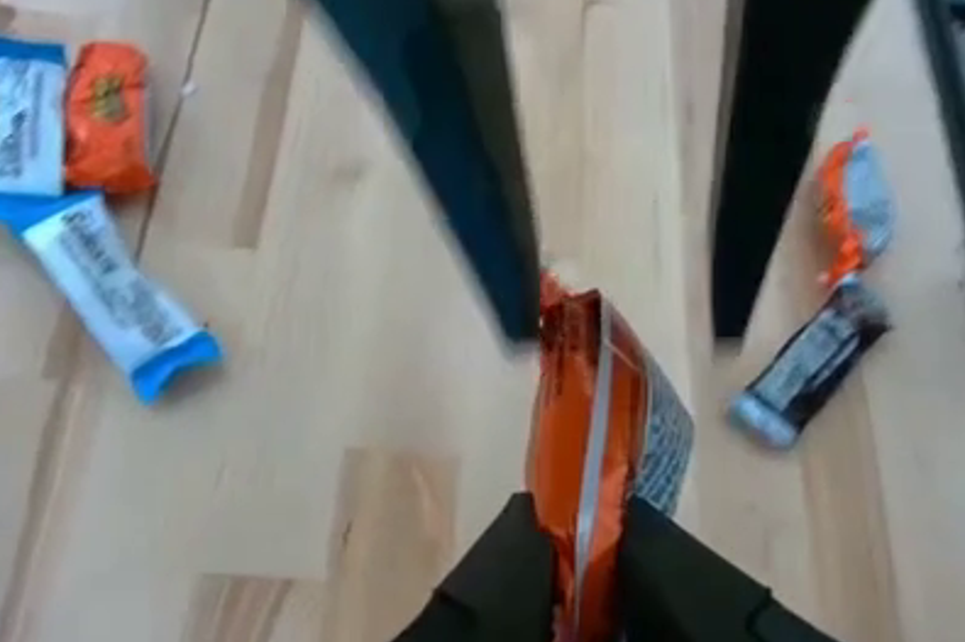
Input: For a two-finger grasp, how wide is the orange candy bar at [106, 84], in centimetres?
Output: Around 3.1 centimetres, I'd say.
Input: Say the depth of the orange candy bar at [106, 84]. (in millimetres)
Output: Around 318 millimetres.
